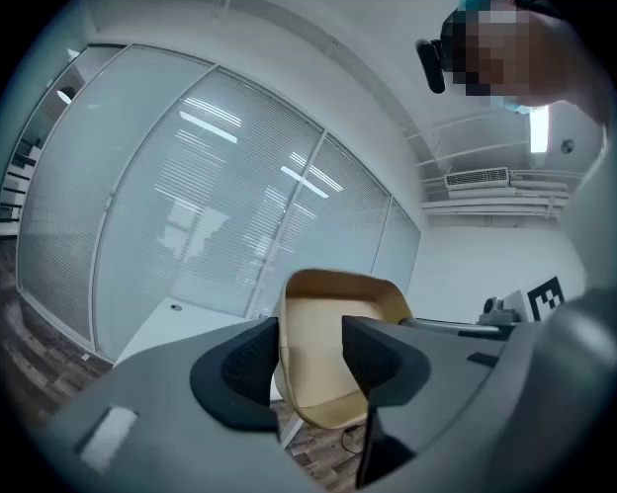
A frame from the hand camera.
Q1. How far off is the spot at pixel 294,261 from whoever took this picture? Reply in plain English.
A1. The spot at pixel 294,261 has a depth from the camera of 107.1cm.

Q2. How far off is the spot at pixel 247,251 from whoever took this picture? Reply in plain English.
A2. The spot at pixel 247,251 has a depth from the camera of 91.0cm.

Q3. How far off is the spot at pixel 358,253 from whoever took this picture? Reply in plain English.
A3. The spot at pixel 358,253 has a depth from the camera of 137.0cm.

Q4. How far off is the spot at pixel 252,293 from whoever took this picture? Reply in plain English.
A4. The spot at pixel 252,293 has a depth from the camera of 92.1cm.

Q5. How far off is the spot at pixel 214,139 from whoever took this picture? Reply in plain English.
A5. The spot at pixel 214,139 has a depth from the camera of 72.6cm.

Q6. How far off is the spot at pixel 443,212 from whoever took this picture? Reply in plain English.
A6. The spot at pixel 443,212 has a depth from the camera of 181.5cm.

